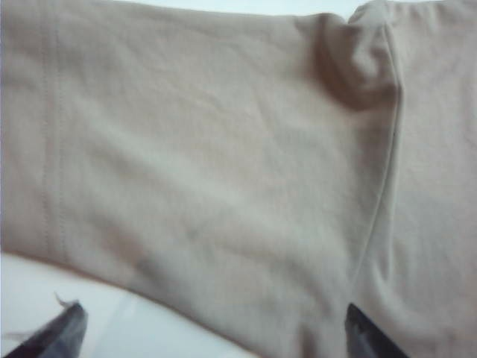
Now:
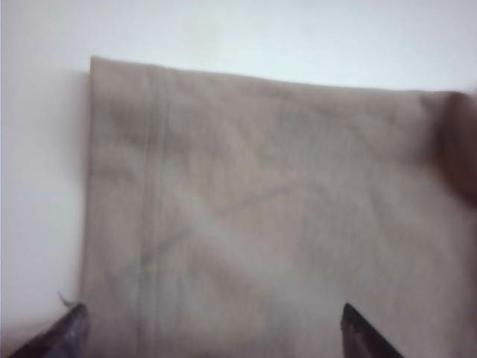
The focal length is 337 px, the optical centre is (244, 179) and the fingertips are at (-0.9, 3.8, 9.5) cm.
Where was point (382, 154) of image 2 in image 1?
[264, 68]
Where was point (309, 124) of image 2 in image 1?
[194, 42]
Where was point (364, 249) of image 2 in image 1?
[256, 148]
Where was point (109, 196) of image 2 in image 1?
[14, 102]
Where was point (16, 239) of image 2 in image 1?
out of view
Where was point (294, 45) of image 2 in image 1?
out of view
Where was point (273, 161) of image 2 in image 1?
[165, 75]
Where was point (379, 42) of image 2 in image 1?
out of view
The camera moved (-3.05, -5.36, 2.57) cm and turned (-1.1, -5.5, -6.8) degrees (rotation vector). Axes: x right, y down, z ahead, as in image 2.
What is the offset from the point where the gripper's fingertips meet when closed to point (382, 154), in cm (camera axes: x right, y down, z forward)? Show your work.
In image 1: (264, 68)
Lens distortion: small
Without the rotation = (264, 68) rotated by (1.1, 5.5, 6.8) degrees = (311, 65)
Parallax in y = 65 − 154 = -89 px
Pixels from centre = 65 − 179 = -114 px
Depth = (focal length × move down − pixels from centre × move ahead) ÷ parallax = (337 × (-5.36) − (-114) × 2.57) ÷ (-89) = (-1806.32 − (-292.98)) ÷ (-89) = -1513.34 ÷ (-89) = 17.0 cm
Right of the camera = (x − centre x) × depth ÷ focal length = (382 − 244) × 17.0 ÷ 337 = 7.0 cm
Down from the camera = (y − centre y) × depth ÷ focal length = (154 − 179) × 17.0 ÷ 337 = -1.3 cm
Offset = (right, down, depth) − fingertips = (7.0, -1.3, 17.0) − (-0.9, 3.8, 9.5) = (7.9, -5.1, 7.5) cm
Would closing now pinch that exact spot? no
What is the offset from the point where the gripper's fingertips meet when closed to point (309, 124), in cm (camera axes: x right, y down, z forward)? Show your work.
In image 1: (194, 42)
Lens distortion: small
Without the rotation = (194, 42) rotated by (1.1, 5.5, 6.8) degrees = (243, 32)
Parallax in y = 32 − 124 = -92 px
Pixels from centre = 32 − 179 = -147 px
Depth = (focal length × move down − pixels from centre × move ahead) ÷ parallax = (337 × (-5.36) − (-147) × 2.57) ÷ (-92) = (-1806.32 − (-377.79)) ÷ (-92) = -1428.53 ÷ (-92) = 15.5 cm
Right of the camera = (x − centre x) × depth ÷ focal length = (309 − 244) × 15.5 ÷ 337 = 3.0 cm
Down from the camera = (y − centre y) × depth ÷ focal length = (124 − 179) × 15.5 ÷ 337 = -2.5 cm
Offset = (right, down, depth) − fingertips = (3.0, -2.5, 15.5) − (-0.9, 3.8, 9.5) = (3.9, -6.3, 6.0) cm
Would closing now pinch that exact spot? no
